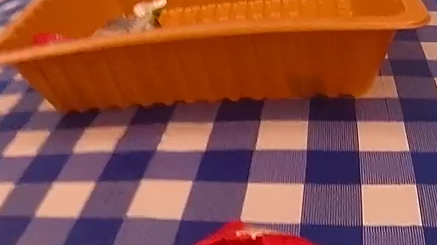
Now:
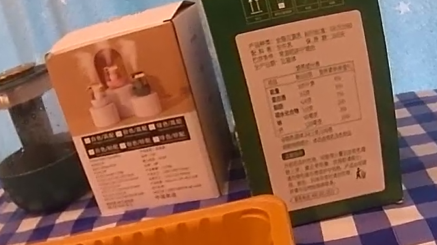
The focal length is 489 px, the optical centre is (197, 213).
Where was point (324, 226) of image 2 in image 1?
out of view
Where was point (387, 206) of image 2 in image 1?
out of view
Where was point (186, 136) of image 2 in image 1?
out of view
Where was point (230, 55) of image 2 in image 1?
out of view
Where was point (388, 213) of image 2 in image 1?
out of view
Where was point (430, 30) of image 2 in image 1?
out of view
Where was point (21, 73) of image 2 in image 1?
out of view
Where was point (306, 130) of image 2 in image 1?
out of view
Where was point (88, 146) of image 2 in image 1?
out of view
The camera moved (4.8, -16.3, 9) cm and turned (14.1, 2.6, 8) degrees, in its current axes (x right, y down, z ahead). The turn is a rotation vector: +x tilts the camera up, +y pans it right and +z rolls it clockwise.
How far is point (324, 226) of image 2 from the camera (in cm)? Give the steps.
In image 1: out of view, so can't triangulate
Depth by eye ~ 39.3 cm
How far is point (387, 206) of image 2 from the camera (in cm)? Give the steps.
In image 1: out of view, so can't triangulate
Depth by eye ~ 39.1 cm
